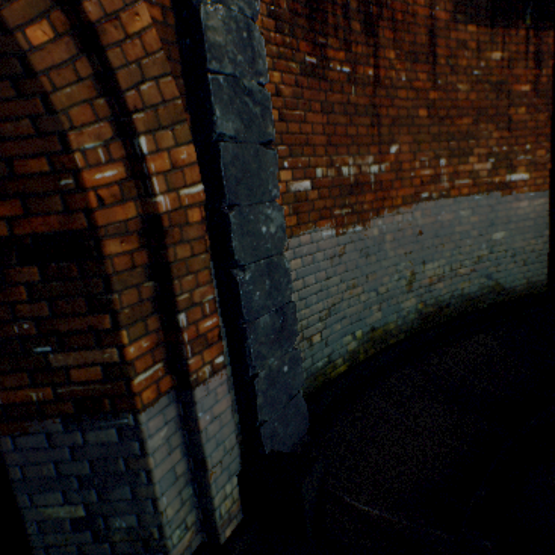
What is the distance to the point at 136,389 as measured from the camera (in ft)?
8.73

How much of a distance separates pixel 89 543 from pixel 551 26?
7.43 m

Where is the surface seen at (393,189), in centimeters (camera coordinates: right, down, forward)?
(128, -94, 525)

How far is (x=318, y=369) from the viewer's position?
4476 millimetres

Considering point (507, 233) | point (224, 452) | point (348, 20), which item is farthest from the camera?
point (507, 233)

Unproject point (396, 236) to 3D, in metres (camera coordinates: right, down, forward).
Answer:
(1.35, -0.44, 5.34)

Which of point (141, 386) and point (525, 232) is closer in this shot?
point (141, 386)

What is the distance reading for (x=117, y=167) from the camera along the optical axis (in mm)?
2561

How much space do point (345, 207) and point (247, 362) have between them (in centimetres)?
206

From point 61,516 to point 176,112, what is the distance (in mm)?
2410

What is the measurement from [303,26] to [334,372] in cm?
307

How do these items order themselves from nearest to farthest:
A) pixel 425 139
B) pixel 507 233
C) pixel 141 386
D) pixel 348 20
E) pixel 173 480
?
pixel 141 386 < pixel 173 480 < pixel 348 20 < pixel 425 139 < pixel 507 233

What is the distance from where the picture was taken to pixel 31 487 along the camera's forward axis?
286 cm

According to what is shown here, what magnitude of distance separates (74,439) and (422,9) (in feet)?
17.3

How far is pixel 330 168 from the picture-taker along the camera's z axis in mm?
4526

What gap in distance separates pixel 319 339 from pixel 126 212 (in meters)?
2.39

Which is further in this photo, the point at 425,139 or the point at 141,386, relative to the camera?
the point at 425,139

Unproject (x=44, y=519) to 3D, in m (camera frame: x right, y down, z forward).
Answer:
(-1.36, 1.44, 2.90)

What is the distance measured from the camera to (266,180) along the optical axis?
348 centimetres

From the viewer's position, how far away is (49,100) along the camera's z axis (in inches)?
89.0

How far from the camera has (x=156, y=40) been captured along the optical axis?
2639mm

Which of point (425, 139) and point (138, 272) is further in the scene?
point (425, 139)

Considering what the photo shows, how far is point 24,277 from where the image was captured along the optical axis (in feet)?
8.54
